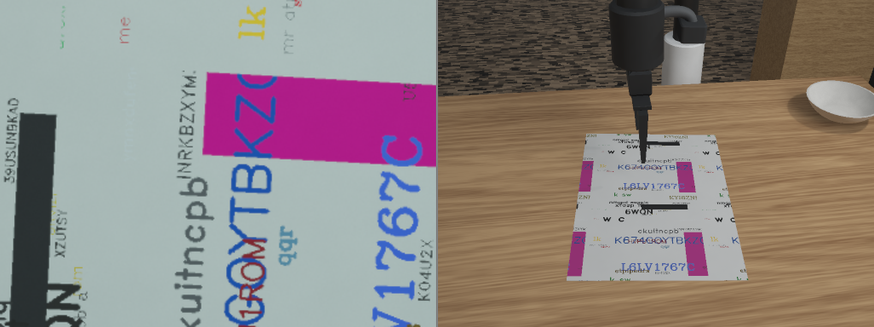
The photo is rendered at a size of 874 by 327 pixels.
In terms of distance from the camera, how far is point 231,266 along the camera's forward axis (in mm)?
196

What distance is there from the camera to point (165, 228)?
0.195 m

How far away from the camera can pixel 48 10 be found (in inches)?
7.53

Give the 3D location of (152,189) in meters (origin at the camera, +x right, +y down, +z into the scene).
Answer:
(-0.019, 0.007, 0.194)

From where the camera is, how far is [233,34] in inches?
7.61

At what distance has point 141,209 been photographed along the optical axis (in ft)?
0.639

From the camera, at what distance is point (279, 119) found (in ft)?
0.639

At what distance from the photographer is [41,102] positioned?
192mm

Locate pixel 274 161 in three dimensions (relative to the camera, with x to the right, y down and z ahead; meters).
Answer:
(0.016, 0.000, 0.195)

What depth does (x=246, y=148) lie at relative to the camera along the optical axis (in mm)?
195

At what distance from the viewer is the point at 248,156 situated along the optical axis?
195 millimetres

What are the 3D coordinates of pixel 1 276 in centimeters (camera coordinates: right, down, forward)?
(-6.1, 3.2, 19.4)
